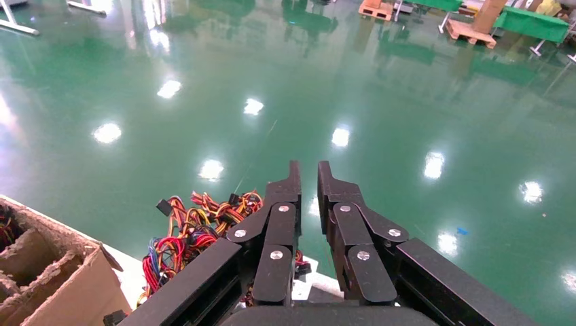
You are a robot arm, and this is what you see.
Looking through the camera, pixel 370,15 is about 5.93 m away.
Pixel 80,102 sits 2.37 m from the camera.
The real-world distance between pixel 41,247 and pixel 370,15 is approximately 6.58 m.
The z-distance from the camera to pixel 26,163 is 1.82 m.
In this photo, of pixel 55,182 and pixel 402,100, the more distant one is pixel 402,100.
